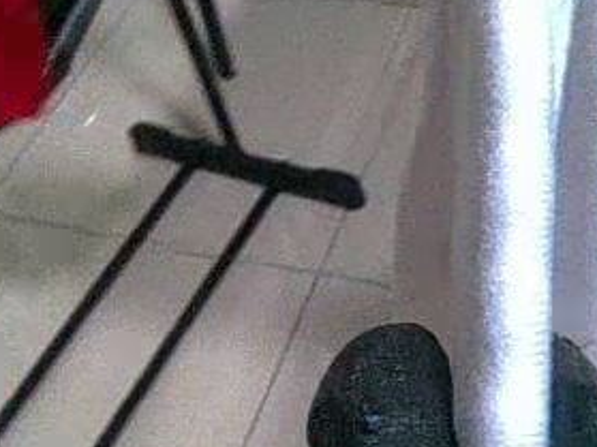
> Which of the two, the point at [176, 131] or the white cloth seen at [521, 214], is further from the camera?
The point at [176, 131]
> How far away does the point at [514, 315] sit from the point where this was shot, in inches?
About 2.6 in
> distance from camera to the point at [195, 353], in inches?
About 40.8 in
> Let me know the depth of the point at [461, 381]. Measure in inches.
About 2.6 in
